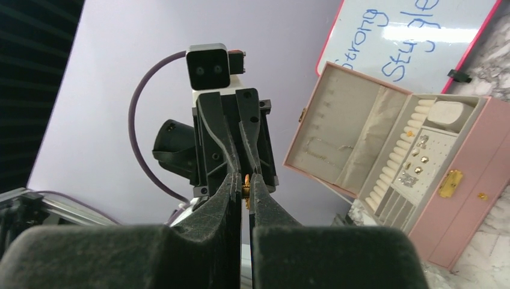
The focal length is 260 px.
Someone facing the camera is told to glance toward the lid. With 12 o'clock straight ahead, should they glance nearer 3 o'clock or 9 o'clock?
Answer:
9 o'clock
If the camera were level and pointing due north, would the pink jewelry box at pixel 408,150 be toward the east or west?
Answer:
East
